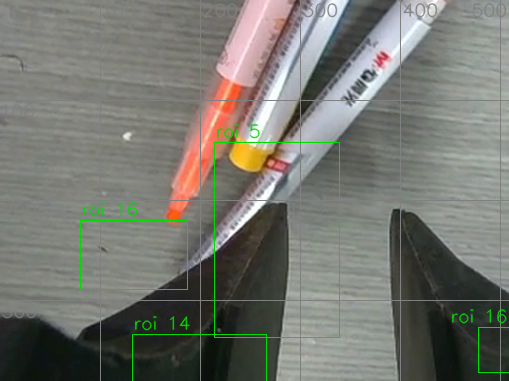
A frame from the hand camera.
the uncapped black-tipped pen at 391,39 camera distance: 13.2cm
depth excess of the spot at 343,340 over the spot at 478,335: 12.0cm
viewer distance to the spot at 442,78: 14.4cm
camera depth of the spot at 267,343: 11.6cm
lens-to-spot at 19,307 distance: 19.0cm
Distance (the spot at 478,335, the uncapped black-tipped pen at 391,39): 8.0cm
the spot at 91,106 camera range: 15.5cm
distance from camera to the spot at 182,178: 15.5cm
